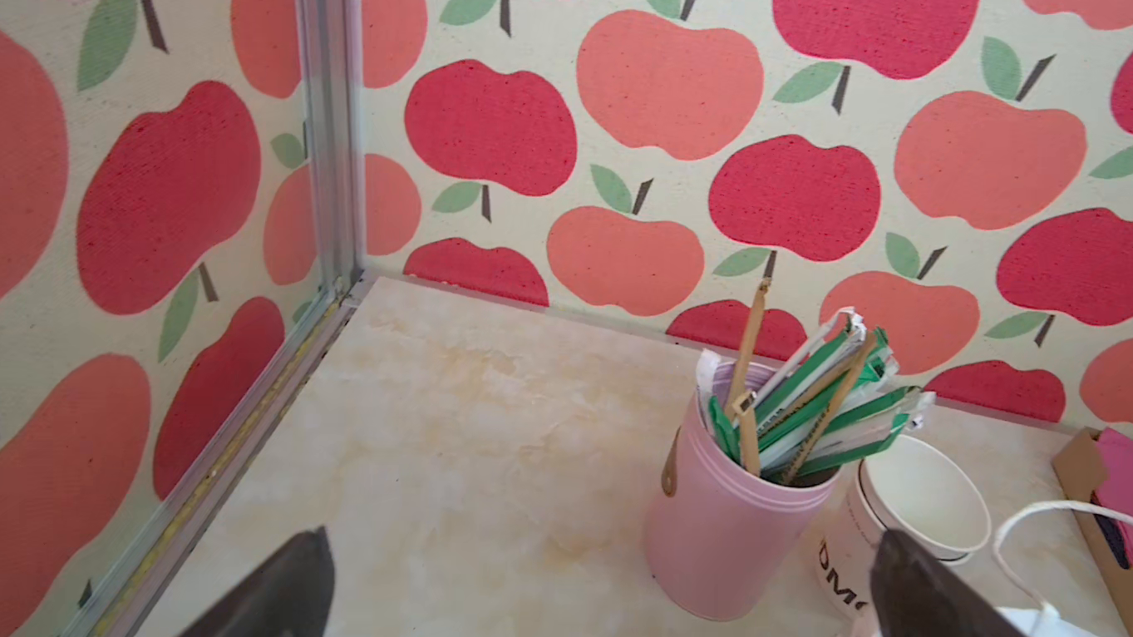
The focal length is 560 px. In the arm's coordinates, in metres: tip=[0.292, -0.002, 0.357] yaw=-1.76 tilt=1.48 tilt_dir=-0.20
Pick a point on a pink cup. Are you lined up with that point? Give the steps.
Pink cup: at (725, 530)
Where the gripper would land if it went straight down: below the image
Offset right in the image ~ 0.134 m
Offset up in the image ~ 0.169 m
Image right, in the arm's axes = (cos(yaw), sin(yaw)) = (cos(-1.76), sin(-1.76)) = (-0.188, -0.982)
Image up, in the arm's axes = (-sin(yaw), cos(yaw)) = (0.982, -0.188)
Move = offset right * image right + offset up * image up = 0.134 * (-0.188, -0.982) + 0.169 * (0.982, -0.188) = (0.141, -0.163) m
New position = tip + move = (0.292, -0.002) + (0.141, -0.163) = (0.433, -0.165) m
Distance to move = sqrt(0.141**2 + (-0.163)**2) = 0.216 m
Lined up (within 0.02 m)? 0.216 >= 0.02, so no
